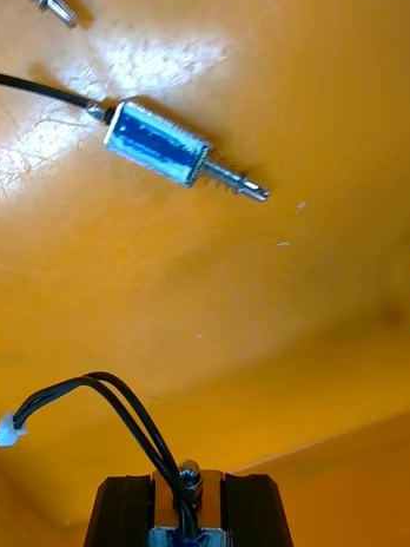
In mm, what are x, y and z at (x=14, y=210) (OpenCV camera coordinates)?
(-69, -23, 166)

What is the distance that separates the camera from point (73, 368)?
19.5cm

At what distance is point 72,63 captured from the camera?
0.143 m

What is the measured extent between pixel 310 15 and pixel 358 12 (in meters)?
0.014

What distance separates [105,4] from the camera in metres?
0.136

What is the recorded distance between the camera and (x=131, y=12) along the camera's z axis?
13.6 cm

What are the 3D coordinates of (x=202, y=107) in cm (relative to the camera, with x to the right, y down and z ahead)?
(-0.1, -5.3, 14.7)

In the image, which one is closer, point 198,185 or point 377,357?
point 198,185

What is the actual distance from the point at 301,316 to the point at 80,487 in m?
0.142

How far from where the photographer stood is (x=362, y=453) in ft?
0.633

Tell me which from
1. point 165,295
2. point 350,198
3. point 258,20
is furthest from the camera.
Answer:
point 165,295

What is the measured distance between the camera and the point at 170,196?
0.527 feet

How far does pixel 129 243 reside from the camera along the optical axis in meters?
0.169

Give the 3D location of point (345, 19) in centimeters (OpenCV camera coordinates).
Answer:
(4.1, -7.4, 13.5)

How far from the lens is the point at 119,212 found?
0.164 metres

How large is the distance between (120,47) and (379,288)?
0.121 metres

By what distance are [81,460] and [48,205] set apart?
12.6cm

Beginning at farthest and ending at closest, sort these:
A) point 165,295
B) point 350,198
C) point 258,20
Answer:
point 165,295, point 350,198, point 258,20

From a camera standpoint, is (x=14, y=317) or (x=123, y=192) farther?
(x=14, y=317)

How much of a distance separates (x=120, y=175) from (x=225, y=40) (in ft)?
0.178

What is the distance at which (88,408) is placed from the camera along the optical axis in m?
0.205

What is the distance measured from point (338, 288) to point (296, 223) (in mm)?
30

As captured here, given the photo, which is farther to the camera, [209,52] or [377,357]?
[377,357]
